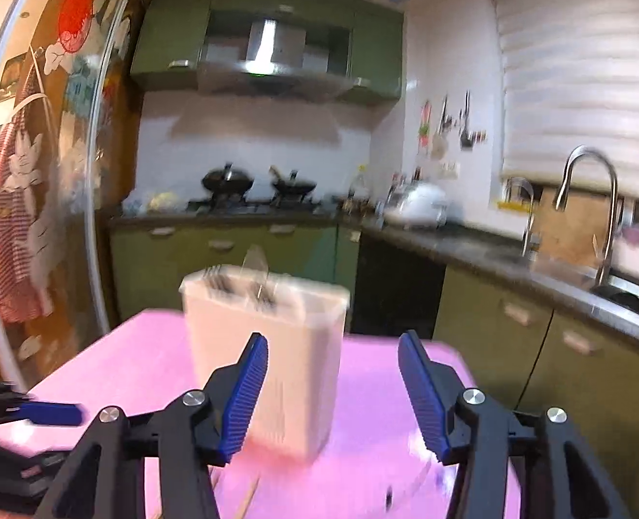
Judging from the image, how far is pixel column 178, row 160 from pixel column 390, row 465 in inches?
81.1 inches

What is the distance between the camera and pixel column 443, row 407 in inches?
2.8 inches

Compute the norm of the vector from pixel column 443, row 407 to pixel column 555, row 300. Answer in inches.
26.3 inches

From this vantage point, how far off is pixel column 390, row 465 in inches?
9.0 inches

Estimate depth: pixel column 555, row 300. Answer in inches.
20.3 inches

How far is it from pixel column 198, row 259 over to pixel column 355, row 423 in inches?
54.2 inches

Work out how far pixel column 198, row 259 is from the camera's viewpoint. Answer in inches.
58.2 inches

Work out which of pixel column 178, row 160 and pixel column 355, row 423 is closer to the camera.
pixel column 355, row 423

